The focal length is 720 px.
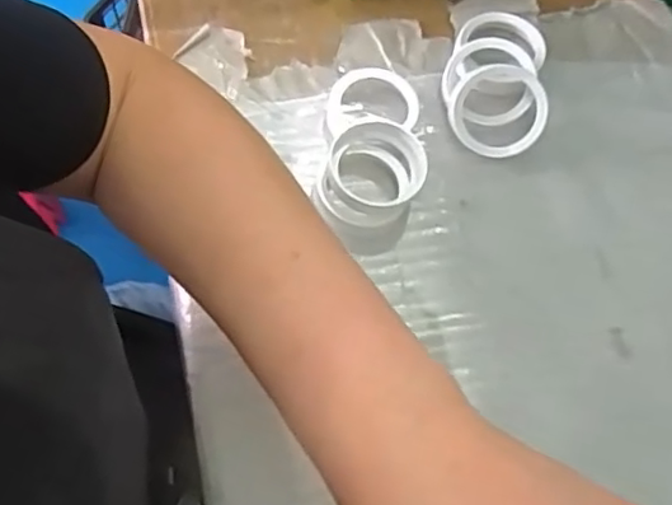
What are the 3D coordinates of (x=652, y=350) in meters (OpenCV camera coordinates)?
(0.162, 0.049, 0.409)

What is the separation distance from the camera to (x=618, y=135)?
453mm

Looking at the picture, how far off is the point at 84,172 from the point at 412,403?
173 millimetres

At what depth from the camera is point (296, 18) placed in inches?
18.34

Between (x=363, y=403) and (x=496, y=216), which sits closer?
(x=363, y=403)

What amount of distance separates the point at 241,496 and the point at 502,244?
0.636 ft

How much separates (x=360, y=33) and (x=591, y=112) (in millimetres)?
149

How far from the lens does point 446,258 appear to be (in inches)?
16.37

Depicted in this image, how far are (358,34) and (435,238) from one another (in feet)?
0.48

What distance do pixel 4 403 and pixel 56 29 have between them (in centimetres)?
16.7

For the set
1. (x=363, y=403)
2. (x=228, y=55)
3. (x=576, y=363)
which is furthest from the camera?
(x=228, y=55)

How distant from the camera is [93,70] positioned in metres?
0.29

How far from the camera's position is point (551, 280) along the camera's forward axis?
0.42m

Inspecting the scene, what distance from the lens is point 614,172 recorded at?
0.44 metres

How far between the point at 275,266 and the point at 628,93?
0.30m

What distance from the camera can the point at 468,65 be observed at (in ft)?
1.46

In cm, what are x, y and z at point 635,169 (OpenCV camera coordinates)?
(17.2, -4.9, 44.4)

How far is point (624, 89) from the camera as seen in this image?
46.4 cm

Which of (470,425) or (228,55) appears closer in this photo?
(470,425)

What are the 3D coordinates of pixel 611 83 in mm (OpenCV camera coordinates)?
(169, -106, 466)

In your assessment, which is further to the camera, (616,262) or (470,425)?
(616,262)

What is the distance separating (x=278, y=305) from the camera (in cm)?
25.9

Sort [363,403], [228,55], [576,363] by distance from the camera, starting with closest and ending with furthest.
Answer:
[363,403], [576,363], [228,55]
